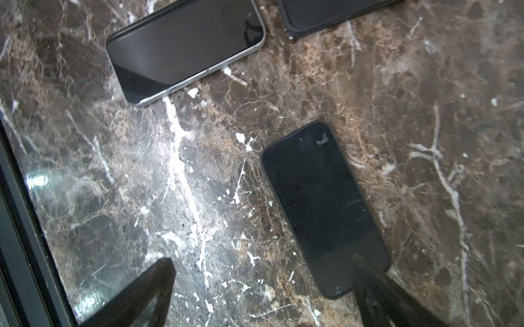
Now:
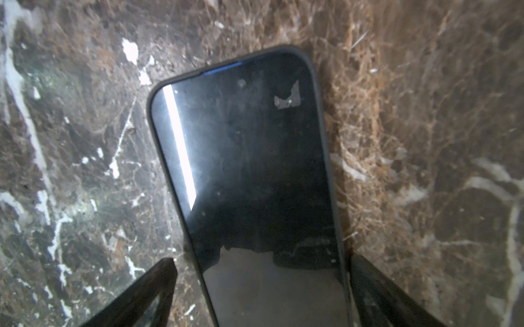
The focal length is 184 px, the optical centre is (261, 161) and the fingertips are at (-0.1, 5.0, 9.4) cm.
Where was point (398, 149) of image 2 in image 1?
[374, 149]
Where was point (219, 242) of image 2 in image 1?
[305, 218]
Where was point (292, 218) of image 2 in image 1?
[338, 193]
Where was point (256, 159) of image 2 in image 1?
[314, 169]
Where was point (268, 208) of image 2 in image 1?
[325, 192]
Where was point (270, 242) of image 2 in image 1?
[330, 210]
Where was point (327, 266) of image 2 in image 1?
[362, 214]
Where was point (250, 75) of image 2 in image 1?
[303, 134]
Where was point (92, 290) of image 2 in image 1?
[227, 284]
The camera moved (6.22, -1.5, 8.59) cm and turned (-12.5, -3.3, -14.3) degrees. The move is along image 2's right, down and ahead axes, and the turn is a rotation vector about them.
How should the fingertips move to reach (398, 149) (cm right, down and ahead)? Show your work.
Match in image 1: (374, 149)
Lens distortion: small
Without the rotation = (374, 149) rotated by (12.5, 3.3, 14.3) degrees = (396, 139)
Parallax in y = 139 - 149 = -10 px
Pixels from centre = 139 - 161 = -22 px
Depth = (focal length * move down - pixels from centre * move ahead) / parallax = (184 * (-1.5) - (-22) * 8.59) / (-10) = (-276 - (-188.98)) / (-10) = -87.02 / (-10) = 8.7 cm
Right of the camera = (x - centre x) * depth / focal length = (398 - 261) * 8.7 / 184 = 6.5 cm
Down from the camera = (y - centre y) * depth / focal length = (149 - 161) * 8.7 / 184 = -0.6 cm
Offset = (right, down, depth) - fingertips = (6.5, -0.6, 8.7) - (-0.1, 5.0, 9.4) = (6.6, -5.6, -0.7) cm
Would closing now pinch that exact spot? no
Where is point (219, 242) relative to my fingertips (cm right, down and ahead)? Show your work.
Match in image 1: (305, 218)
Lens distortion: small
Without the rotation = (305, 218) rotated by (12.5, 3.3, 14.3) degrees = (304, 187)
Parallax in x = 304 - 219 = 85 px
Pixels from centre = 304 - 261 = 43 px
Depth = (focal length * move right - pixels from centre * move ahead) / parallax = (184 * 6.22 - 43 * 8.59) / 85 = (1144.48 - 369.37) / 85 = 775.11 / 85 = 9.1 cm
Right of the camera ~ -2.1 cm
Down from the camera ~ 3.7 cm
Offset = (right, down, depth) - fingertips = (-2.1, 3.7, 9.1) - (-0.1, 5.0, 9.4) = (-2.0, -1.3, -0.3) cm
Would closing now pinch that exact spot? maybe
